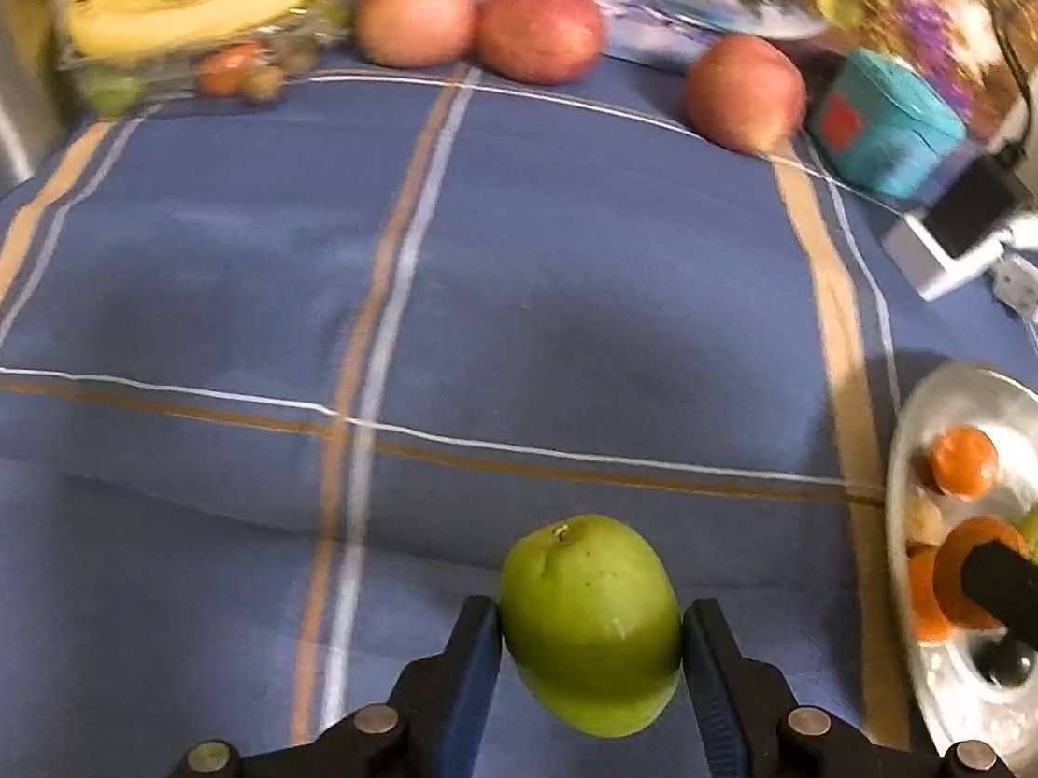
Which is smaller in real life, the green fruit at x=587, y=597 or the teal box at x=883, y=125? green fruit
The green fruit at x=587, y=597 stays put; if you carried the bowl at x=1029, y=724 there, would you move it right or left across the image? left
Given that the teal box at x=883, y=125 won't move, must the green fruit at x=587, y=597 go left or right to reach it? right
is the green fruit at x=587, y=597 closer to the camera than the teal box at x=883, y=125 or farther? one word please closer
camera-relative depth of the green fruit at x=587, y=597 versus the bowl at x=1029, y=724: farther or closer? closer
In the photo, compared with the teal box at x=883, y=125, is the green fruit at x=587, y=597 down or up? down
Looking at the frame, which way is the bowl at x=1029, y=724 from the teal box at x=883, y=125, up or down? down
